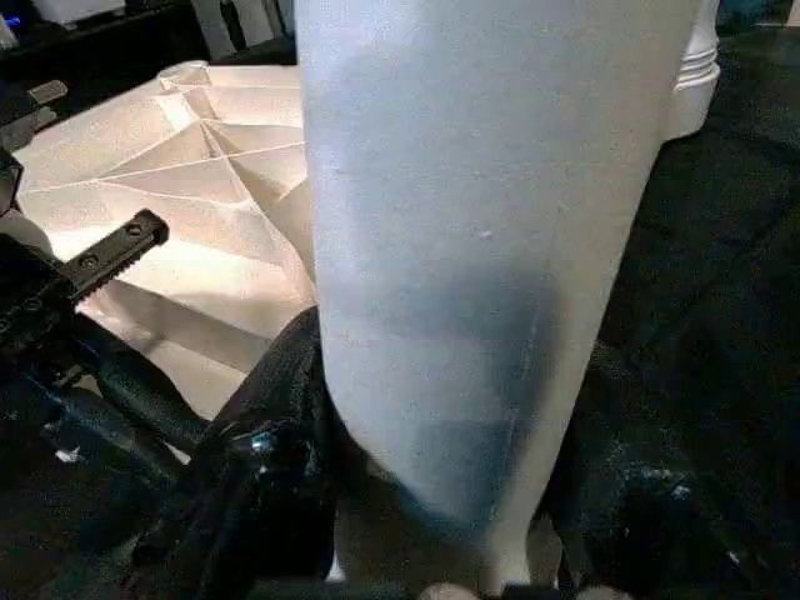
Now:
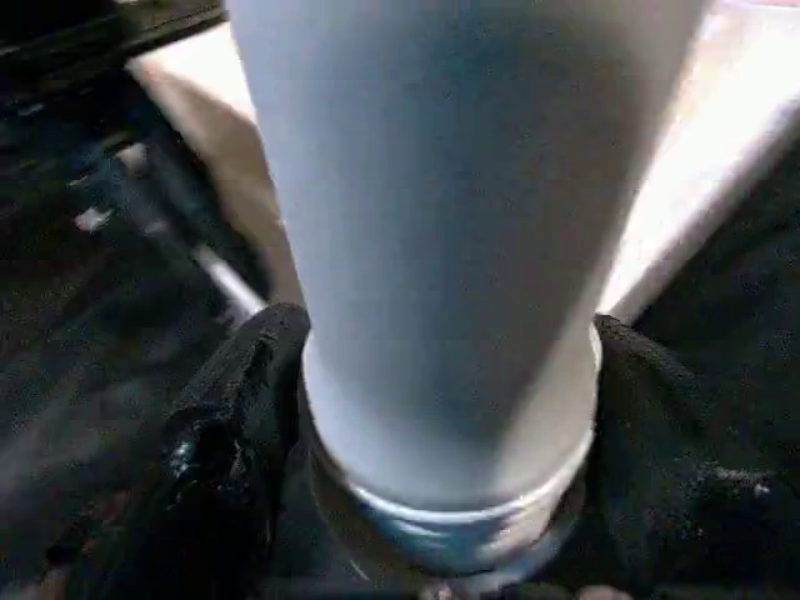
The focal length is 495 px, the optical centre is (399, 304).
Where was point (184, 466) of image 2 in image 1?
on the gripper
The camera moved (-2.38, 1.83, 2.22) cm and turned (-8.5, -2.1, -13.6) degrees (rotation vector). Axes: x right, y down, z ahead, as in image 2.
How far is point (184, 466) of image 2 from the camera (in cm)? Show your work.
Match in image 1: it moves with the camera, so can't triangulate
Depth by eye ≈ 6.4 cm
